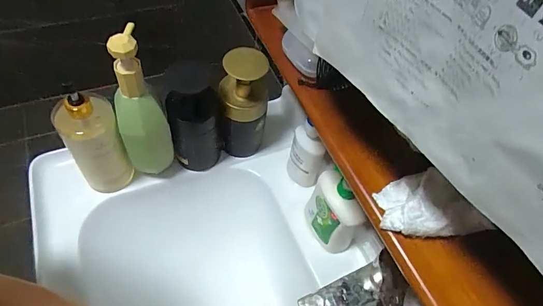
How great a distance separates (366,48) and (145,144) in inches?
15.57

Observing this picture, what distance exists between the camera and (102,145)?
1.710ft

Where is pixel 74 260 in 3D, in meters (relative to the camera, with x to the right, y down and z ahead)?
(-0.365, 0.199, 0.659)

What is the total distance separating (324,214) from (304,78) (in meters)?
0.23

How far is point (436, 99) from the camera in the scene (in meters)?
0.21

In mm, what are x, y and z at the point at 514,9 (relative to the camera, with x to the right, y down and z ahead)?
(103, -61, 152)

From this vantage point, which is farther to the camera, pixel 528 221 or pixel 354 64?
pixel 354 64

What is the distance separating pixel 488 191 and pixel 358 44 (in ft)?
0.40

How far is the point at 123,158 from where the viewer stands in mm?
563

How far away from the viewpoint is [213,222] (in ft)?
2.38

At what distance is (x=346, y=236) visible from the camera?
58.4 centimetres

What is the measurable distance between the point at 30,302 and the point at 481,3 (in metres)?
0.43

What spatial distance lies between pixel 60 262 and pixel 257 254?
1.215 ft

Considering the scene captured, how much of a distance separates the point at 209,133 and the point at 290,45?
0.23 m

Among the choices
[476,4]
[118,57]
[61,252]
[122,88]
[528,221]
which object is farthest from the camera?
[61,252]

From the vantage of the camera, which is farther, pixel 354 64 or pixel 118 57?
pixel 118 57

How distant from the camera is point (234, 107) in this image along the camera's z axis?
57.2 cm

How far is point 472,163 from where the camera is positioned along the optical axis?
0.20m

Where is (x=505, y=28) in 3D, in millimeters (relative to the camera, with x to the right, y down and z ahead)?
(104, -55, 157)

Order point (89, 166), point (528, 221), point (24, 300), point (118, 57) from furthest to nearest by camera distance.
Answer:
point (89, 166) → point (118, 57) → point (24, 300) → point (528, 221)

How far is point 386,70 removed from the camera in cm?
23.0

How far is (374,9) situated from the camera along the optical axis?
0.731 ft

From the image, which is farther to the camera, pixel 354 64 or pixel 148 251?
pixel 148 251
